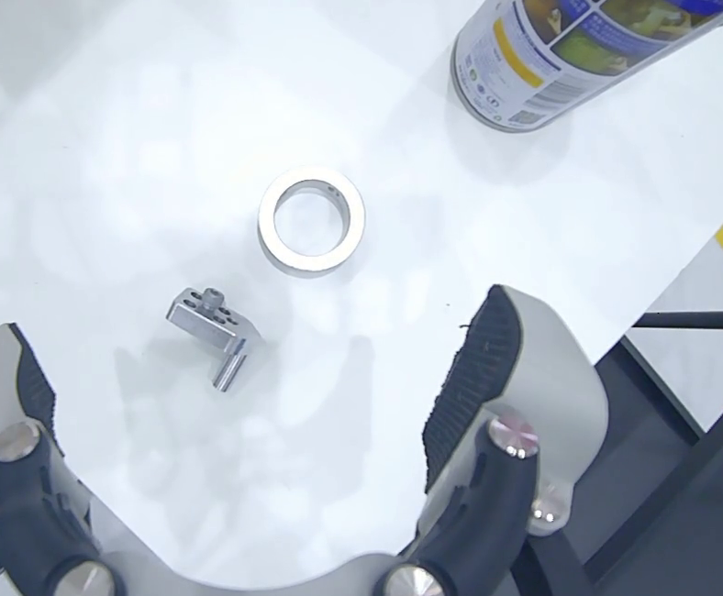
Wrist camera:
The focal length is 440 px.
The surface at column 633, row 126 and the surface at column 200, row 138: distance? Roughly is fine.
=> 9 inches.
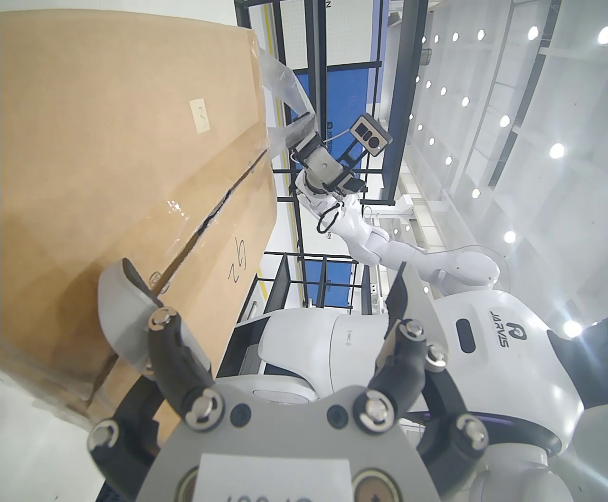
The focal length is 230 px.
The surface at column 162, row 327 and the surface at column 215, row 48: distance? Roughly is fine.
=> 8 inches.
